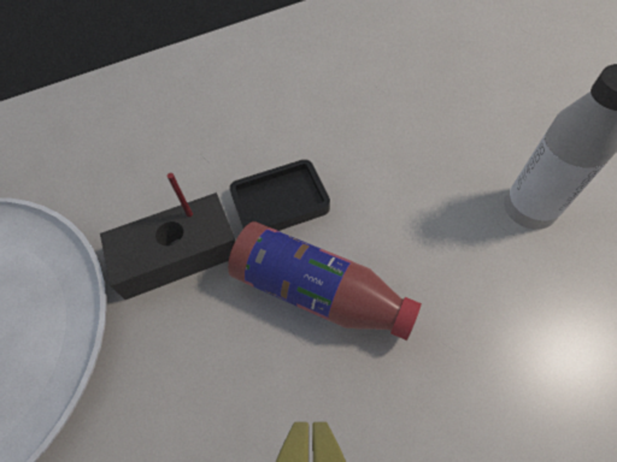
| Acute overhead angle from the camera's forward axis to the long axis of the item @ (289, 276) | 61° |
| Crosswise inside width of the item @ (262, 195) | 0.05 metres |
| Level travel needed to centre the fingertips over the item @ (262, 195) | 0.23 metres |
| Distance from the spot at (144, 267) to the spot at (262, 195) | 0.13 metres |
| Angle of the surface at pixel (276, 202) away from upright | 90° |
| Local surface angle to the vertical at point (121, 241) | 90° |
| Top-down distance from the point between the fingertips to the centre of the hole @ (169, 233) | 0.21 metres |
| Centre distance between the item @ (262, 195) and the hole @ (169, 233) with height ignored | 0.10 metres |
